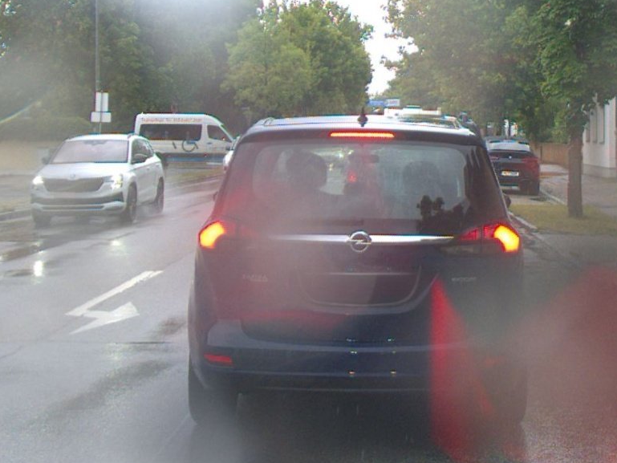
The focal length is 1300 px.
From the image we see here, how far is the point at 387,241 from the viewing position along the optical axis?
626 cm

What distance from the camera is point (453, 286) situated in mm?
6265

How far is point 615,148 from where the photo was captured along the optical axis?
1896 inches

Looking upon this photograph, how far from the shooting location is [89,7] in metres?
54.9

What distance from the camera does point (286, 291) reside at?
6261mm

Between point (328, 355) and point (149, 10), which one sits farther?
point (149, 10)

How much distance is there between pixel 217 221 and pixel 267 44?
64.4 metres

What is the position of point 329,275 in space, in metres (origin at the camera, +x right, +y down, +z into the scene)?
(0.10, 0.20, 6.28)

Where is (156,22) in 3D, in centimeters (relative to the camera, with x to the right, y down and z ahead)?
(-603, -796, 5211)

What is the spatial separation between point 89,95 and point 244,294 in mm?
46296

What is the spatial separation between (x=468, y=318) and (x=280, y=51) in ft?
208

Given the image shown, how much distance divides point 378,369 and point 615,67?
1790 cm

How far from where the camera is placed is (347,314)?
20.6 feet

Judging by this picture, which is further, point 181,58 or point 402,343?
point 181,58

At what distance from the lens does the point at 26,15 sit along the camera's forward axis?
5527 centimetres

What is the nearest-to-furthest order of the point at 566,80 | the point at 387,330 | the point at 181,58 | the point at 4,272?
the point at 387,330, the point at 4,272, the point at 566,80, the point at 181,58

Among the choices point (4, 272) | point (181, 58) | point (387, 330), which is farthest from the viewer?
point (181, 58)

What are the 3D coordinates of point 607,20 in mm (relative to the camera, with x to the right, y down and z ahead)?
(5764, -3866, 24420)

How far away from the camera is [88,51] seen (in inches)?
2035

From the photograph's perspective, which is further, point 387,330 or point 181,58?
point 181,58

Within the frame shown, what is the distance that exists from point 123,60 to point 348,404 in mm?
46632

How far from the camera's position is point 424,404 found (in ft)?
20.3

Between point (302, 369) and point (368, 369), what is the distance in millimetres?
316
